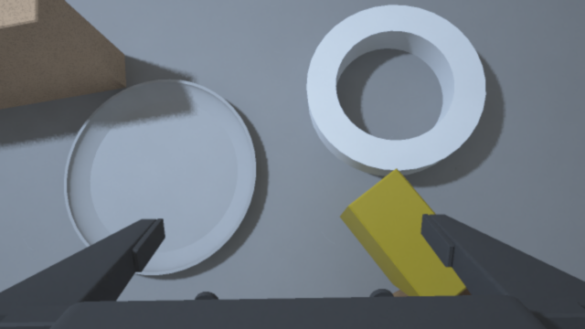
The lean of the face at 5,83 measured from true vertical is 0 degrees.
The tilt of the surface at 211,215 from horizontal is 0 degrees.
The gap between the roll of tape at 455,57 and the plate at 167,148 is 4.4 cm.
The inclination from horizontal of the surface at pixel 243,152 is 26 degrees.
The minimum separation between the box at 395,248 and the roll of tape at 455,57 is 1.3 cm.
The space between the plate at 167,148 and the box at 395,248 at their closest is 6.0 cm.
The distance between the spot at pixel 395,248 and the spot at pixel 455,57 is 15.0 cm.
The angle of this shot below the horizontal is 78 degrees.
